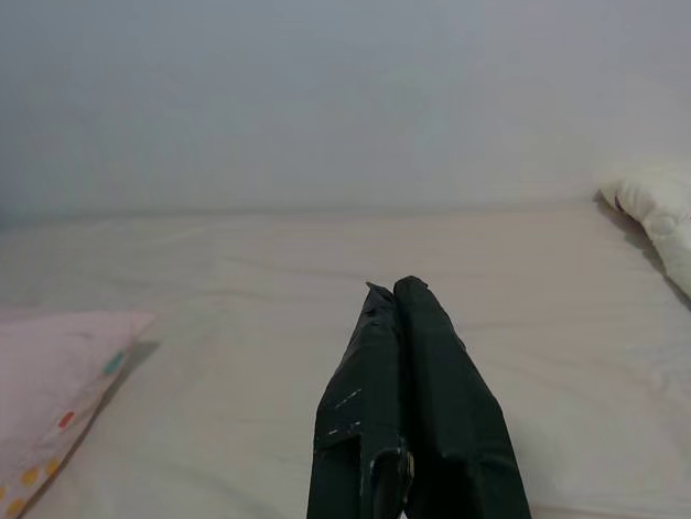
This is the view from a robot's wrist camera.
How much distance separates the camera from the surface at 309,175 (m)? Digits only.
0.871
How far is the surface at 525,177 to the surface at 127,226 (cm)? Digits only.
79.1
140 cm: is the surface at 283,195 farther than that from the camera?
no
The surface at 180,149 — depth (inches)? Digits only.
33.3
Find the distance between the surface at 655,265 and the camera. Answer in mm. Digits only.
727
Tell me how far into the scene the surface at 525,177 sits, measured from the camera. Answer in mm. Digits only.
875
